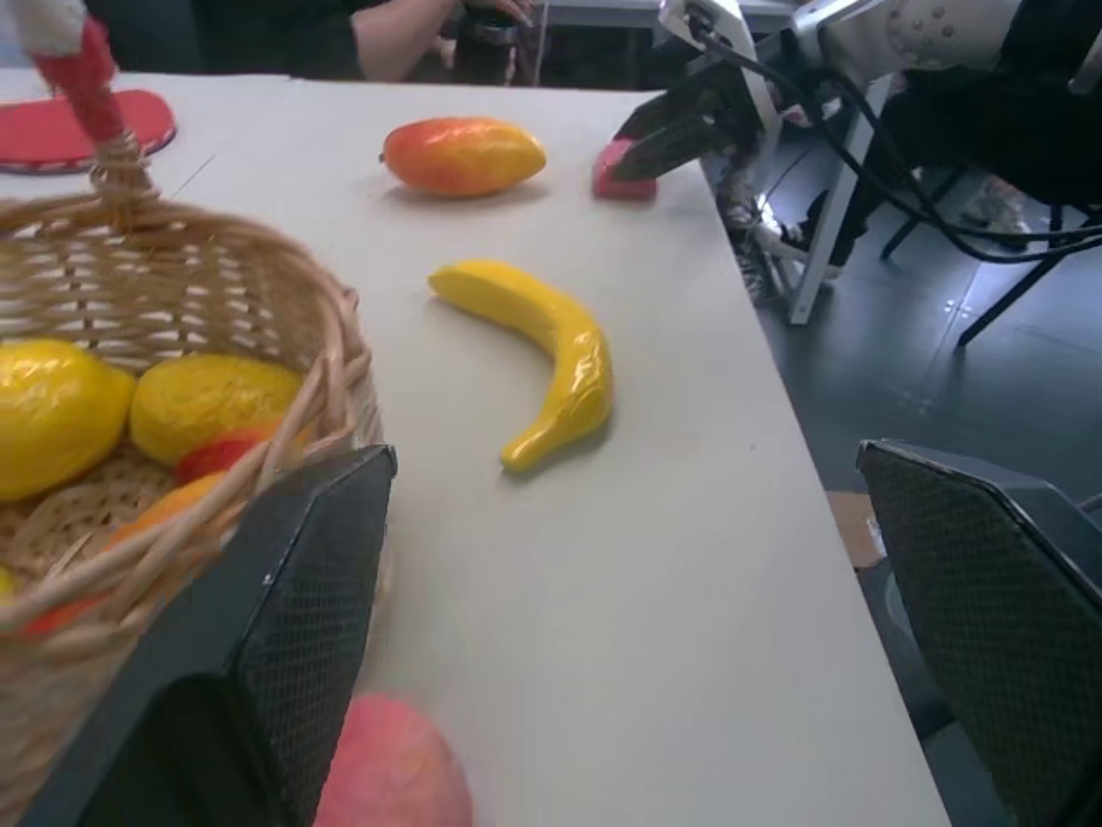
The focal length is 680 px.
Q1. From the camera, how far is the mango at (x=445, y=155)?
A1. 48.1 cm

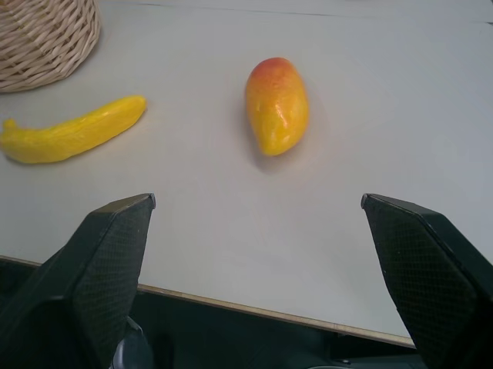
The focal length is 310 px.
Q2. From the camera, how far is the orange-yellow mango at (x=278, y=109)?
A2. 24.9 cm

